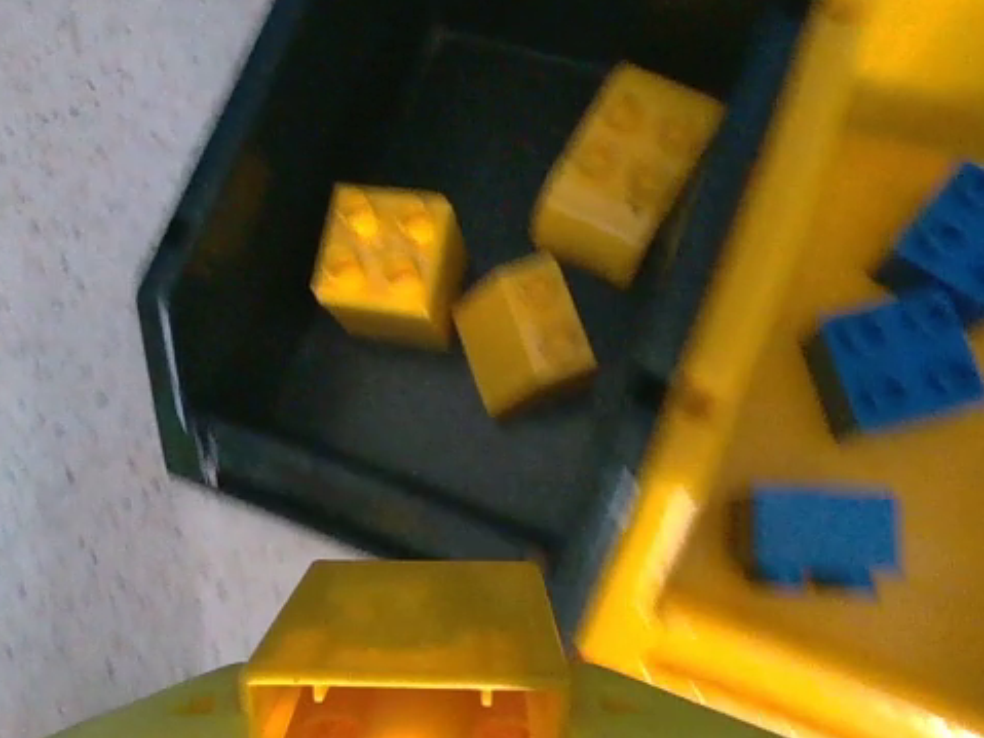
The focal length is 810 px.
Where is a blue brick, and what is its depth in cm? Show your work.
Position in the image: (892, 364)
Endpoints: (877, 307), (911, 422)
Size in pixels = √((911 - 877)² + (422 - 307)²) = 120 px
Physical size ≈ 3.0 cm
Depth = focal length · physical size / size in pixels = 810 · 3.0 / 120 = 20.2 cm
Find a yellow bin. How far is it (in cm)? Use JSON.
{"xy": [923, 70], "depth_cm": 20.2}
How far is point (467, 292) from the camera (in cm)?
24.9
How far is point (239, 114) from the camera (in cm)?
19.1
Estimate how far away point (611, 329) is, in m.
0.237
